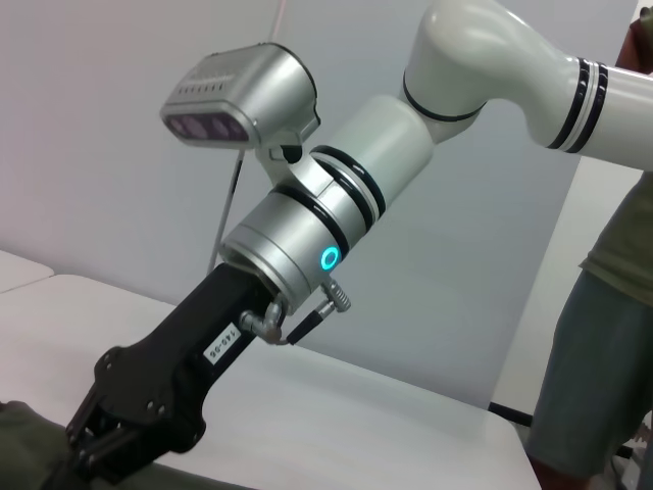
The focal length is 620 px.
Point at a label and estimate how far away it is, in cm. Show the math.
Position in the image: (230, 334)
Edge pixels: (208, 358), (236, 328)
Size in the image = √((236 - 208)² + (358 - 328)²) = 41 px
Actual size ≈ 2.2 cm
Distance = focal length × actual size / size in the image = 620 × 2.2 / 41 = 33.3 cm
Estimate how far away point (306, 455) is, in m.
0.521
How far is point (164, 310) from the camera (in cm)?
76.0
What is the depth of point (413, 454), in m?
0.582
